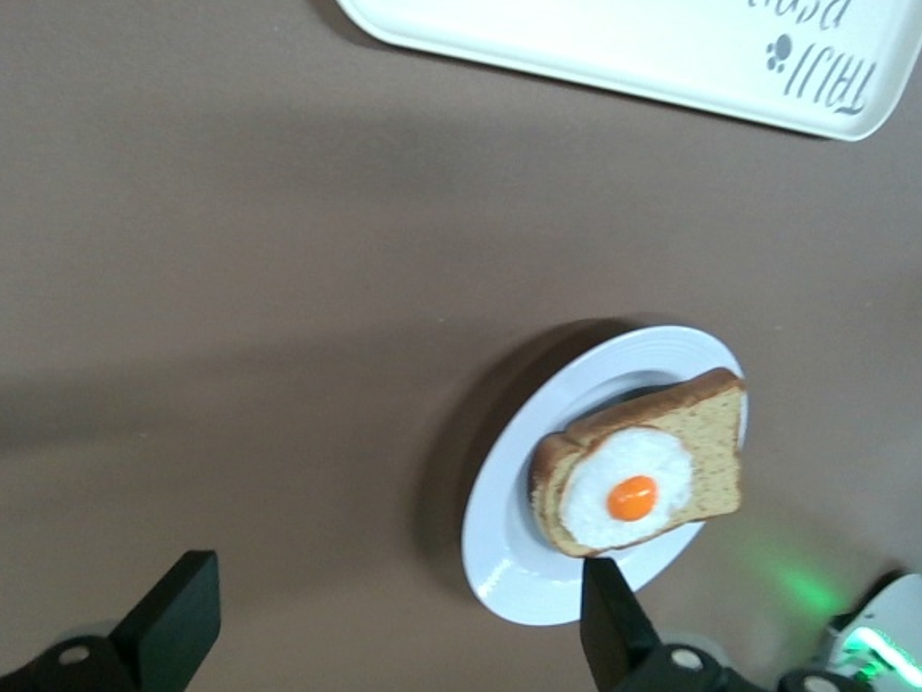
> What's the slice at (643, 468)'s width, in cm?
14.0
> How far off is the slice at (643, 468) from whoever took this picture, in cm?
37.6
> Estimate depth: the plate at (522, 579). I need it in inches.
15.5
